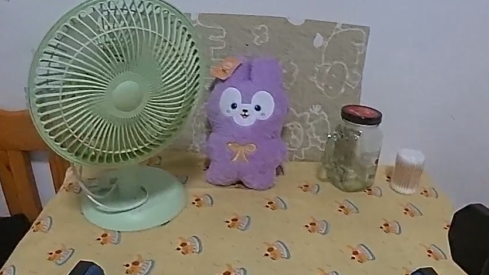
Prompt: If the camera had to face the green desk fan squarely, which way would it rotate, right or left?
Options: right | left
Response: left

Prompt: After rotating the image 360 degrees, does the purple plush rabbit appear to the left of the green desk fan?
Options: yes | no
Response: no

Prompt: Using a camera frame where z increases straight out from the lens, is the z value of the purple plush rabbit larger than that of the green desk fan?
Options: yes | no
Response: yes

